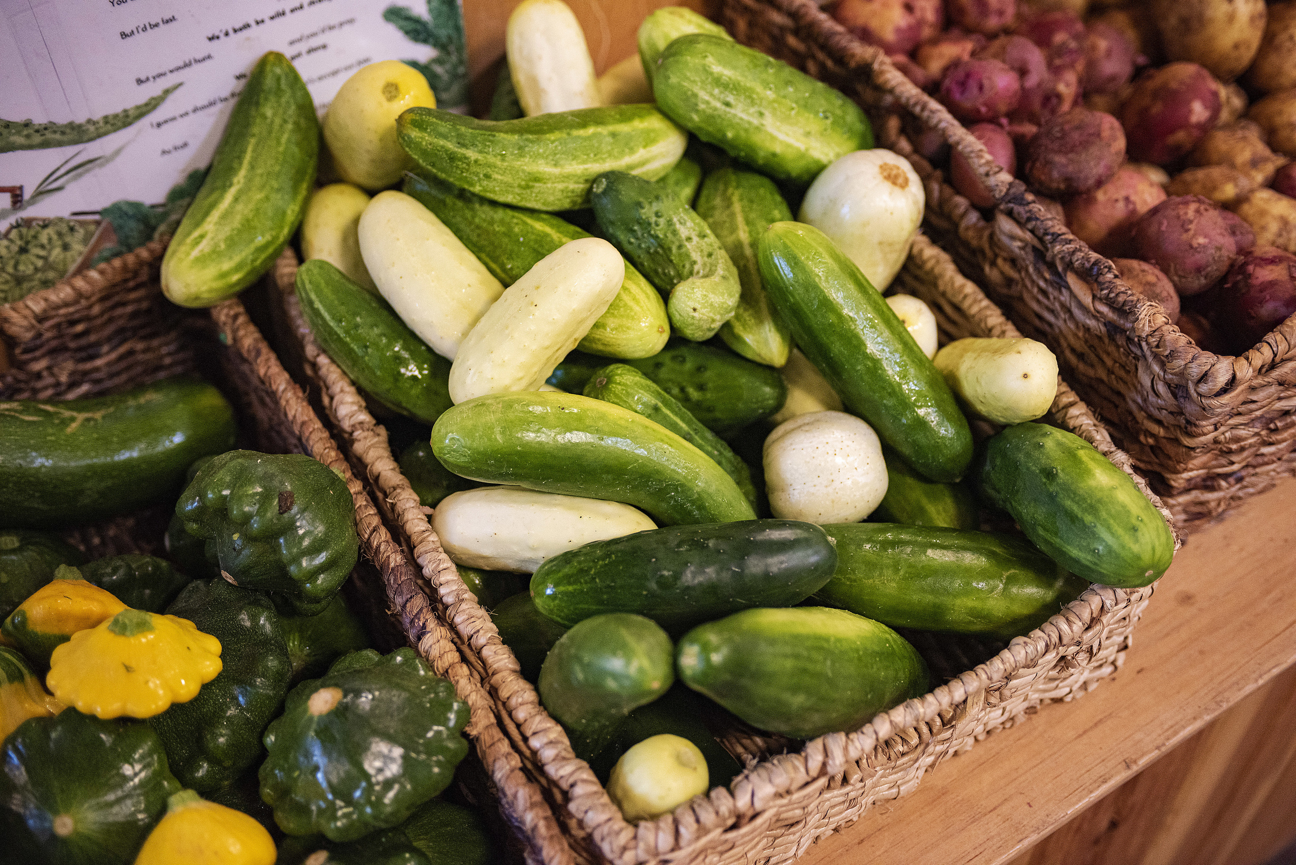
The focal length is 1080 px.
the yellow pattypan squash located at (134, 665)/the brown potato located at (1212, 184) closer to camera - the yellow pattypan squash
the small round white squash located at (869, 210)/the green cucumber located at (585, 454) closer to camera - the green cucumber
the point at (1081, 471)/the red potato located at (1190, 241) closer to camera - the point at (1081, 471)
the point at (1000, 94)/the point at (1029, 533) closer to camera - the point at (1029, 533)
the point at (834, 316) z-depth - 54.3 cm
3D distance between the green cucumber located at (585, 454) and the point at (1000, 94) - 35.7 cm
